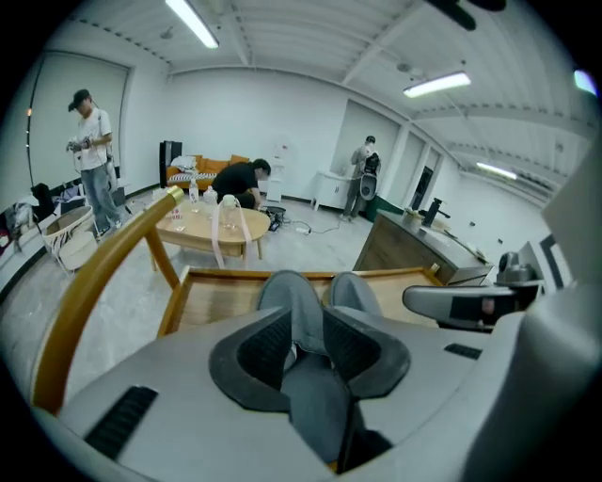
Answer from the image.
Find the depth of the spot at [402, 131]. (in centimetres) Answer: The distance between the lens and the spot at [402, 131] is 251.7 centimetres.
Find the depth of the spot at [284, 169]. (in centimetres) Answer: The distance between the lens and the spot at [284, 169] is 264.0 centimetres.
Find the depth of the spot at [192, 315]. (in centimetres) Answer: The distance between the lens and the spot at [192, 315] is 16.3 centimetres.
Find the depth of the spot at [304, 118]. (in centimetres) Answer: The distance between the lens and the spot at [304, 118] is 228.2 centimetres.
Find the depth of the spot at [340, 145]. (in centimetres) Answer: The distance between the lens and the spot at [340, 145] is 268.5 centimetres.
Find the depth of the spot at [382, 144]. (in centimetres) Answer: The distance between the lens and the spot at [382, 144] is 273.9 centimetres.
